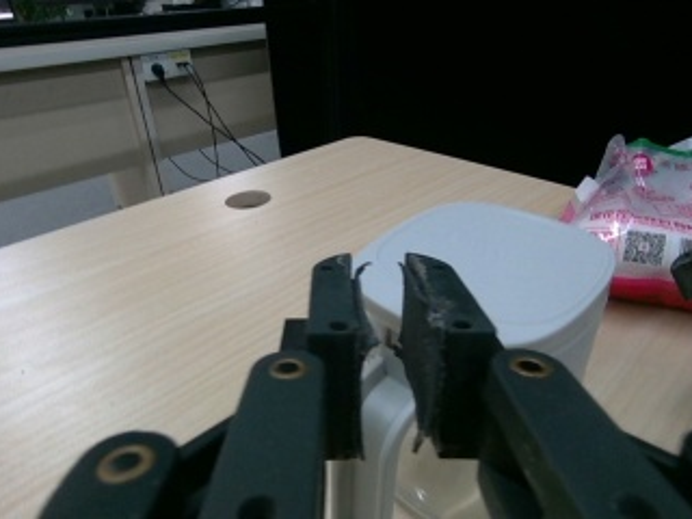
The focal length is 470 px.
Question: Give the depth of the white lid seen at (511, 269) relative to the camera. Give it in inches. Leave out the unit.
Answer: 6.0

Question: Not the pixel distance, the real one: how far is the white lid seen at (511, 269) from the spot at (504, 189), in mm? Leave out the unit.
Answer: 381

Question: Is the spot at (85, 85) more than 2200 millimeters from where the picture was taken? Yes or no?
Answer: no

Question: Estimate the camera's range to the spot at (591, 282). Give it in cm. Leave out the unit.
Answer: 14.5

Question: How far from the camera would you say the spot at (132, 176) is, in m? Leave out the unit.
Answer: 1.757

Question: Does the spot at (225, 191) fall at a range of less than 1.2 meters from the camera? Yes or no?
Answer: yes

